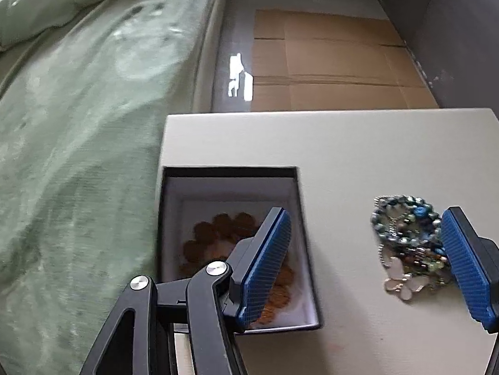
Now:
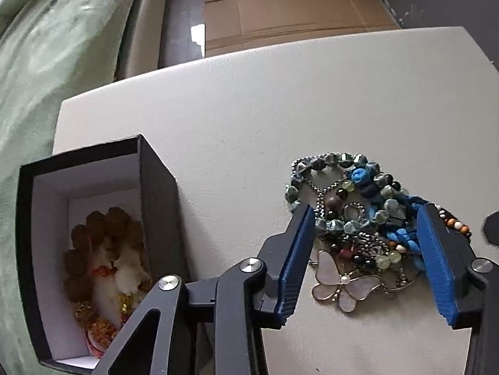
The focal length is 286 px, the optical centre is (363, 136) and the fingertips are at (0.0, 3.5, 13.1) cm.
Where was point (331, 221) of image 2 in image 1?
[402, 238]
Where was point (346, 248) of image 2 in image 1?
[410, 256]
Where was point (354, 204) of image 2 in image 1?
[414, 230]
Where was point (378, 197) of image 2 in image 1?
[429, 227]
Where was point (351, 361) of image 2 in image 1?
[404, 334]
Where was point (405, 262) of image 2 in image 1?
[444, 269]
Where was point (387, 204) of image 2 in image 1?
[437, 231]
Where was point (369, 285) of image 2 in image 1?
[422, 282]
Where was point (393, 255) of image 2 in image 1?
[438, 263]
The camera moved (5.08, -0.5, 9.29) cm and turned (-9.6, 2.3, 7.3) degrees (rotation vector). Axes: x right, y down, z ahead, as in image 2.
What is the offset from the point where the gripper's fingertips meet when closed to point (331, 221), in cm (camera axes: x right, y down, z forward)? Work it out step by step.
Same point in image 1: (402, 238)
Lens distortion: small
Without the rotation = (402, 238) rotated by (9.6, -2.3, -7.3) degrees = (398, 182)
Disparity in x = 398 - 331 = 67 px
Pixels from centre = 398 - 363 = 35 px
Depth = (focal length × move right - pixels from centre × move ahead) / disparity = (286 × 5.08 - 35 × 9.29) / 67 = (1452.88 - 325.15) / 67 = 1127.73 / 67 = 16.8 cm
Right of the camera ≈ -2.0 cm
Down from the camera ≈ 5.1 cm
Offset = (right, down, depth) - fingertips = (-2.0, 5.1, 16.8) - (0.0, 3.5, 13.1) = (-2.0, 1.6, 3.7) cm
Would closing now pinch that exact spot? no
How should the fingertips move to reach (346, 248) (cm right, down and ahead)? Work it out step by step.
Same point in image 1: (410, 256)
Lens distortion: too large to triangulate
Depth by eye ≈ 15.3 cm
Right of the camera ≈ -1.0 cm
Down from the camera ≈ 6.3 cm
Offset = (right, down, depth) - fingertips = (-1.0, 6.3, 15.3) - (0.0, 3.5, 13.1) = (-1.0, 2.8, 2.2) cm
Would closing now pinch that exact spot? no
